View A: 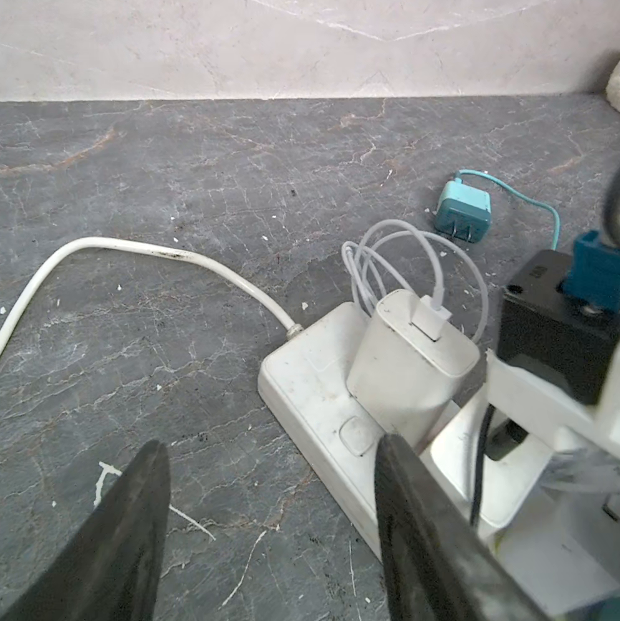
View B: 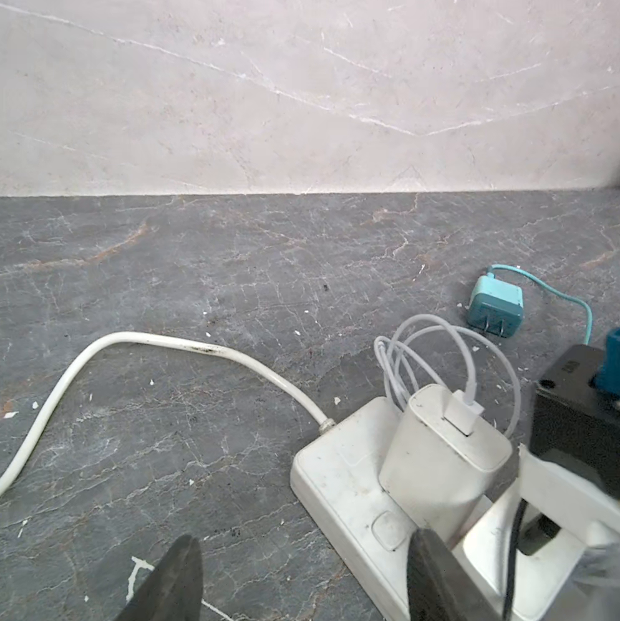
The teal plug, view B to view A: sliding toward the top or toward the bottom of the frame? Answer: toward the top
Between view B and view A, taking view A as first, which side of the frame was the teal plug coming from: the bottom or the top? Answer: the top
